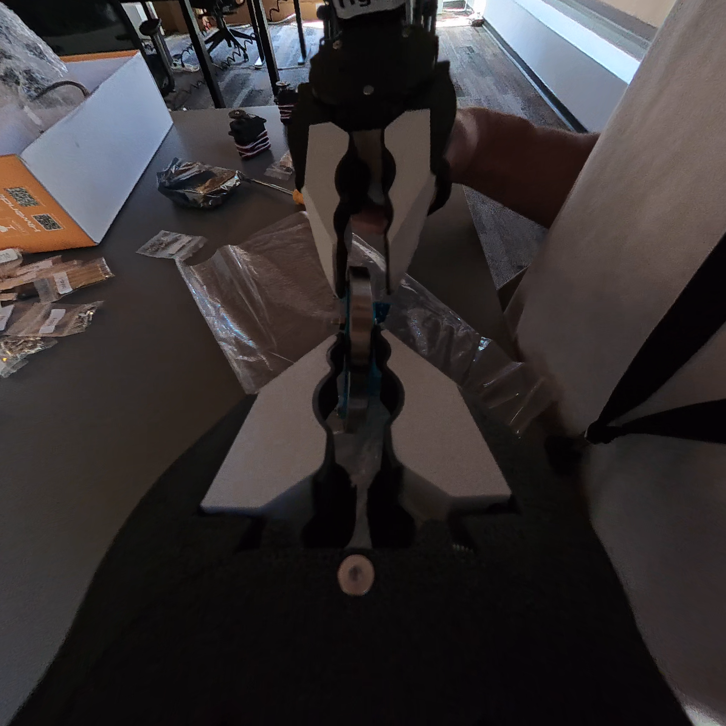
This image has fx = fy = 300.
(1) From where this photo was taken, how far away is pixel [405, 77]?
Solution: 0.165 m
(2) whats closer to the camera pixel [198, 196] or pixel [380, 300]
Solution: pixel [380, 300]
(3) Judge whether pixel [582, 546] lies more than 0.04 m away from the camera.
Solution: yes
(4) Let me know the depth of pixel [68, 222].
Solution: 0.295 m
